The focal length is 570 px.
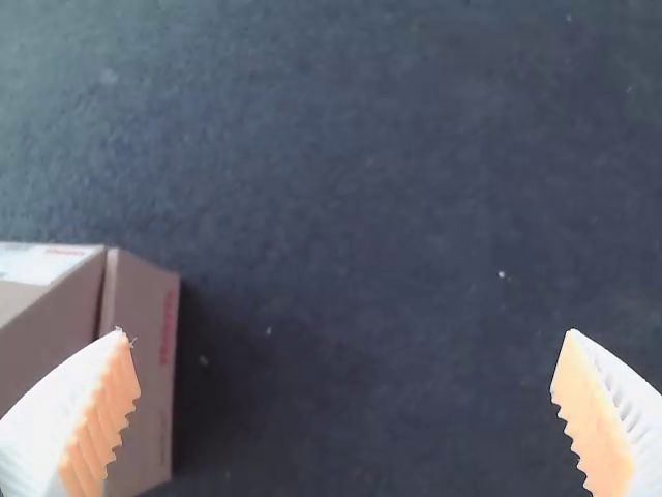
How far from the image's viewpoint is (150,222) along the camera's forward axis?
34.2 centimetres

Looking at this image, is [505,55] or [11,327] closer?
[11,327]

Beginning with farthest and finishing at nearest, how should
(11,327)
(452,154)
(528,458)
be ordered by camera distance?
(452,154)
(528,458)
(11,327)

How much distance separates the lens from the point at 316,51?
1.164 feet

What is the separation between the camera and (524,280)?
1.025 feet

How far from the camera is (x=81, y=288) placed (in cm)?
22.5

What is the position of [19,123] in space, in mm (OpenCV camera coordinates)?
(-254, -109, 371)

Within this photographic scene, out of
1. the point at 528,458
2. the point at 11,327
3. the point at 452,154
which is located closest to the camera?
the point at 11,327

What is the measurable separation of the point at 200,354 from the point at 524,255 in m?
0.197

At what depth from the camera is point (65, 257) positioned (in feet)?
0.768

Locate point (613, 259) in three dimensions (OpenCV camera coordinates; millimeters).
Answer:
(166, -1, 309)

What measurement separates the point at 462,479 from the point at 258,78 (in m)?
0.279

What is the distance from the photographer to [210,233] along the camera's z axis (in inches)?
13.23

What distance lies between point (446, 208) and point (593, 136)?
11.3 cm

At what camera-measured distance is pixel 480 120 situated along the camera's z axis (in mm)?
334

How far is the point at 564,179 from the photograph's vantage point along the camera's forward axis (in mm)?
321

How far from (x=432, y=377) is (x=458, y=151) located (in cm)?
13.4

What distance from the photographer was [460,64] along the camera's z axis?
34.3 centimetres

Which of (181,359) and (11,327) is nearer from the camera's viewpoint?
(11,327)

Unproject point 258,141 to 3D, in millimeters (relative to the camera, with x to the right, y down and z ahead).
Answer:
(-50, -74, 345)

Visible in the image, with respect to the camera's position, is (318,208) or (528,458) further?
(318,208)

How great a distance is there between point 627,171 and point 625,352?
0.378 feet

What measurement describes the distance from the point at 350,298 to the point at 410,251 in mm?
43
